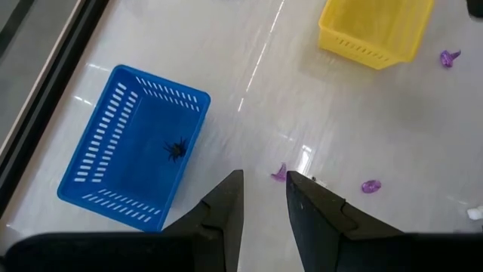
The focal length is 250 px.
**gripper left or right of the black spider?**
right

**If the robot moves its gripper to the left, does the gripper head away from the blue basket at pixel (133, 168)?**
no

